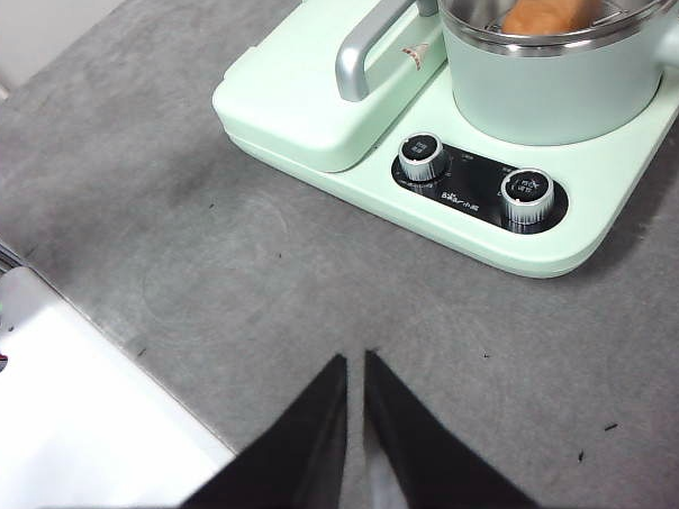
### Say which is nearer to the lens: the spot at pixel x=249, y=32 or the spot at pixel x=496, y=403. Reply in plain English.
The spot at pixel x=249, y=32 and the spot at pixel x=496, y=403 differ in depth, and the closer of them is the spot at pixel x=496, y=403.

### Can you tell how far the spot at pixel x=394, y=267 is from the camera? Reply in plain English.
The camera sees the spot at pixel x=394, y=267 at a depth of 16.2 in.

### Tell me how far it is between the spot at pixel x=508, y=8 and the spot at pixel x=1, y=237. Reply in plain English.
The 3D distance between the spot at pixel x=508, y=8 and the spot at pixel x=1, y=237 comes to 22.3 in.

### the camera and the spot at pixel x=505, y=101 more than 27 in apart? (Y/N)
N

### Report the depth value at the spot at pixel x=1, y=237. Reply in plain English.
The spot at pixel x=1, y=237 has a depth from the camera of 22.8 in.

